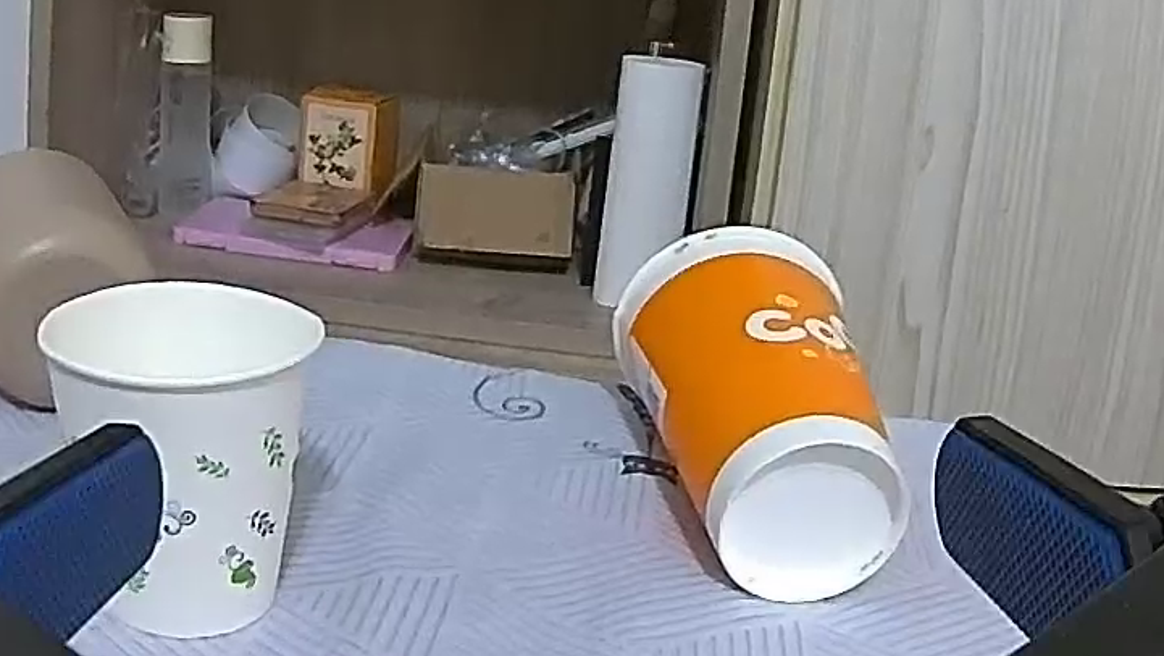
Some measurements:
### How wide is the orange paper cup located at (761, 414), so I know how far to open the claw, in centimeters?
6.9 centimeters

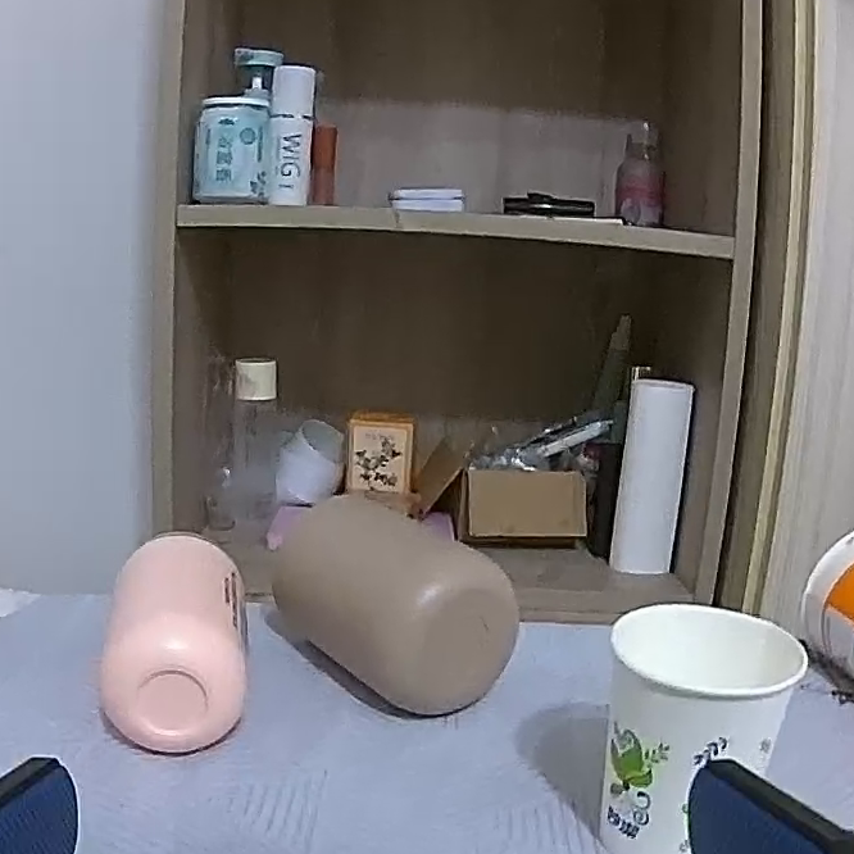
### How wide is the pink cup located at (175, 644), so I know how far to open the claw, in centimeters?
5.5 centimeters

